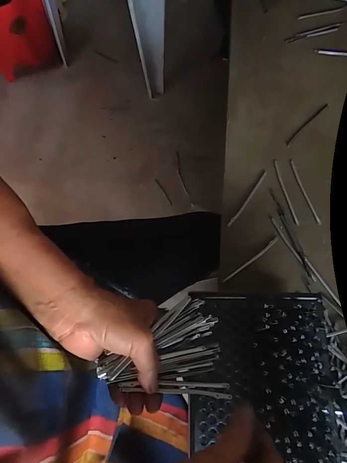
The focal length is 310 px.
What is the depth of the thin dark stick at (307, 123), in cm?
51.7
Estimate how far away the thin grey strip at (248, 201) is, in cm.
47.2
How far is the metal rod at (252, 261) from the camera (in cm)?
44.8
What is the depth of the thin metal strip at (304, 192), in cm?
48.0
